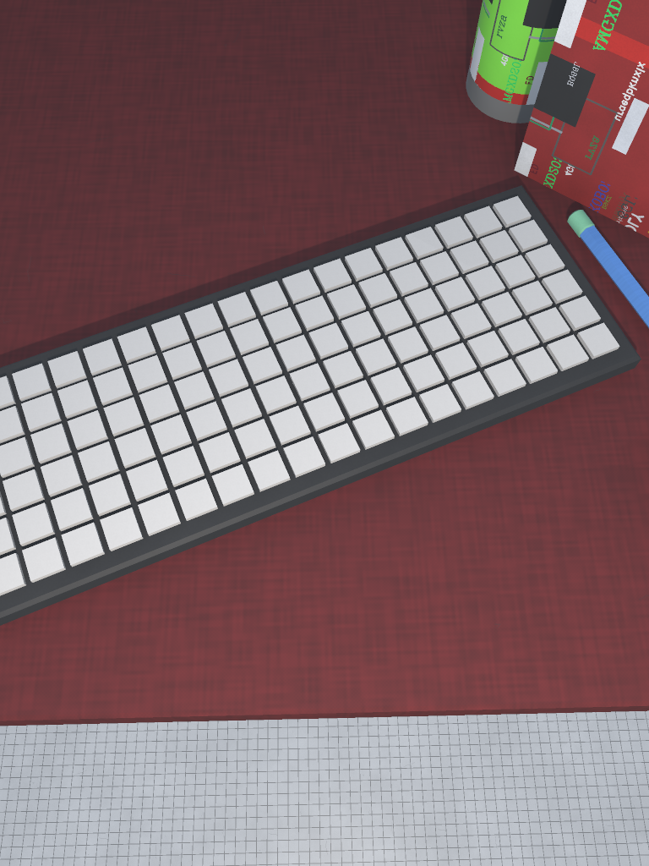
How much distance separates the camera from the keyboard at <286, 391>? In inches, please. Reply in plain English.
Looks like 16.1 in.
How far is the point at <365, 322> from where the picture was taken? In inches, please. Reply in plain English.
It's about 16.8 in away.
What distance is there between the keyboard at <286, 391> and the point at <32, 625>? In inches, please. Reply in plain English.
Around 6.6 in.
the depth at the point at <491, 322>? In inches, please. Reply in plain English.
The camera is 16.9 in from the point at <491, 322>.
